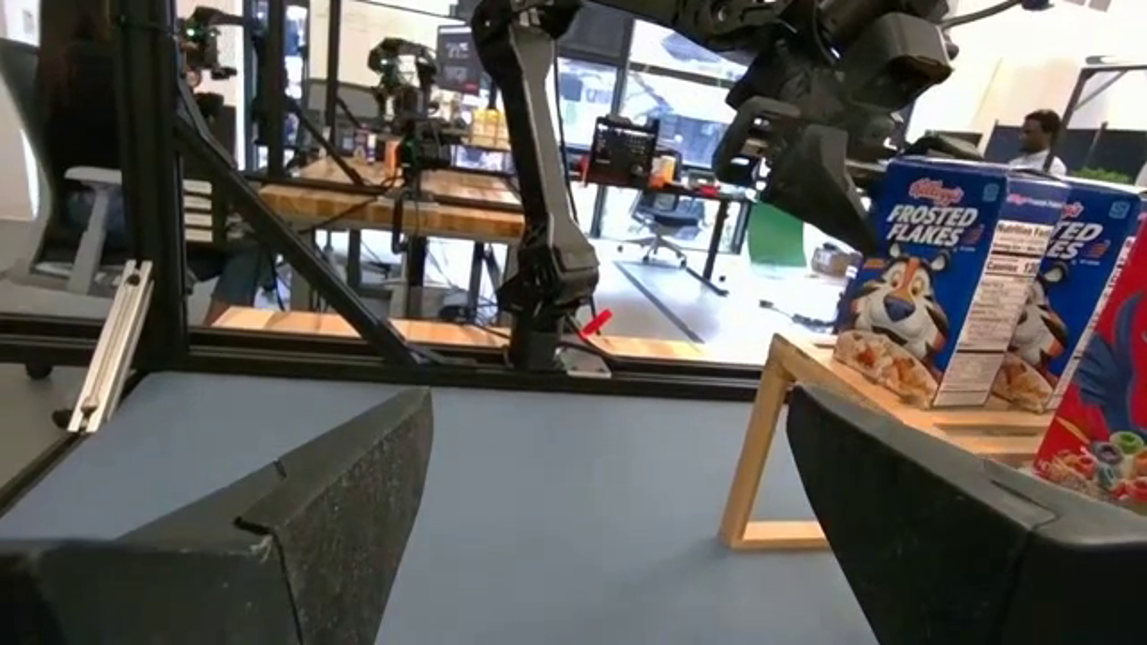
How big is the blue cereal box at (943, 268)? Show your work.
True span ≈ 12.3 cm
Endpoints: (895, 391), (985, 163)
Span in pixels = sqrt((985 - 895)^2 + (391 - 163)^2) = 245 px
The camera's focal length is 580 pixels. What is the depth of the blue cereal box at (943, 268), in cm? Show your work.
Depth = focal length * true span / span in pixels = 580 * 12.3 / 245 = 29.1 cm
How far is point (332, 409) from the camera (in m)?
0.525
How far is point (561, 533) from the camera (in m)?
0.421
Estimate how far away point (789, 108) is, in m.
0.342
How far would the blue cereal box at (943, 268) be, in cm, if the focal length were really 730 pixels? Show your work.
Depth = focal length * true span / span in pixels = 730 * 12.3 / 245 = 36.6 cm
